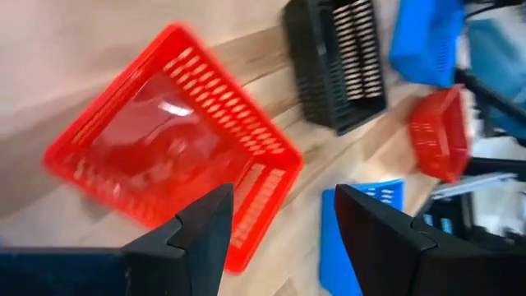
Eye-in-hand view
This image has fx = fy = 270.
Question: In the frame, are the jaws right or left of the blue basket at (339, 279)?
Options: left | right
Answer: left

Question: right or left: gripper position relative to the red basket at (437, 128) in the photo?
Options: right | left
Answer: left

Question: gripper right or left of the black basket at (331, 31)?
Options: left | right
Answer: left

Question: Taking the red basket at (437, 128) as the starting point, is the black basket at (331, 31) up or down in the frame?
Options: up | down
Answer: up

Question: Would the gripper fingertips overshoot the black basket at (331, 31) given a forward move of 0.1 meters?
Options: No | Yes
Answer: No

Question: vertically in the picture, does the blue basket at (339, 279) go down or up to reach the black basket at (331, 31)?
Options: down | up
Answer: up

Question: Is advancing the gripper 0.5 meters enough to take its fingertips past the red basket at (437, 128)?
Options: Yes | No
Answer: Yes

